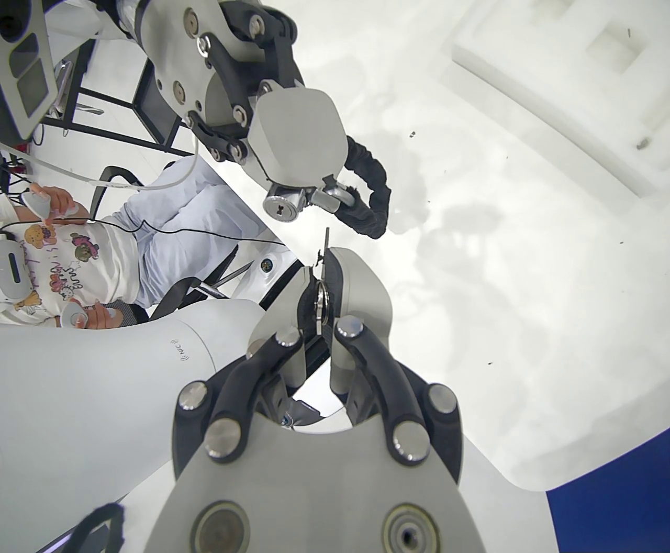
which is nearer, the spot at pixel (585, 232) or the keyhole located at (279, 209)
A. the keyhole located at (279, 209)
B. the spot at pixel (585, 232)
A
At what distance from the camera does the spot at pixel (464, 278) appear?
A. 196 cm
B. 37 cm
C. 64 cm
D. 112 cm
B
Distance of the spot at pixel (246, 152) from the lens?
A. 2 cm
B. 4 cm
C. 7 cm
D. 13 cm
D
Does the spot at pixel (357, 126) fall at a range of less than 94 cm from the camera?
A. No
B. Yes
B
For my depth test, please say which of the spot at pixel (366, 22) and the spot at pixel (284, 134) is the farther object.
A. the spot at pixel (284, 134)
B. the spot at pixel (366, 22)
B
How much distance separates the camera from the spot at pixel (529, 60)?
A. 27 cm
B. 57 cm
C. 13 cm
A
